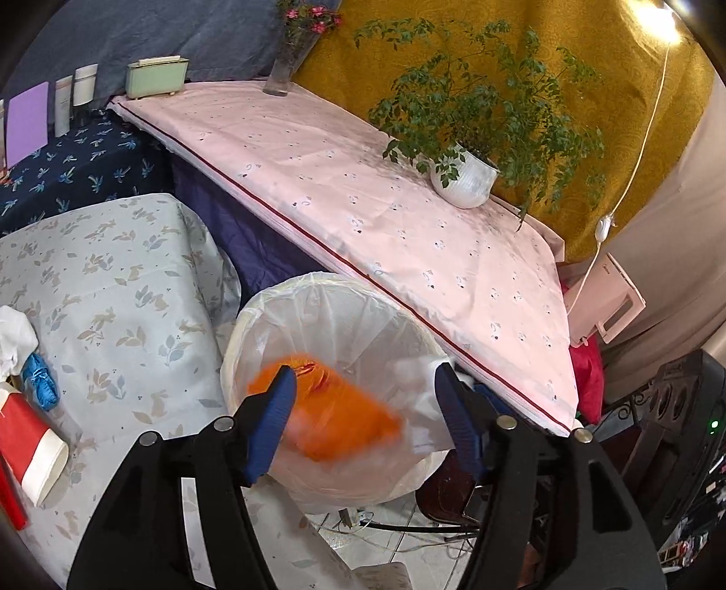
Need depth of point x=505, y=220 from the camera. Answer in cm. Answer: About 74.8 cm.
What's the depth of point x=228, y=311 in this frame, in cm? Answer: About 53.3 cm.
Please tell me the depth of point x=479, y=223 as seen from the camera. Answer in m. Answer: About 0.638 m.
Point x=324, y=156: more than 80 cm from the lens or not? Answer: No.
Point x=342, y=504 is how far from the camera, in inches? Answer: About 7.0 in.
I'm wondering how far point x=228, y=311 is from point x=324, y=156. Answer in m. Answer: About 0.377 m.
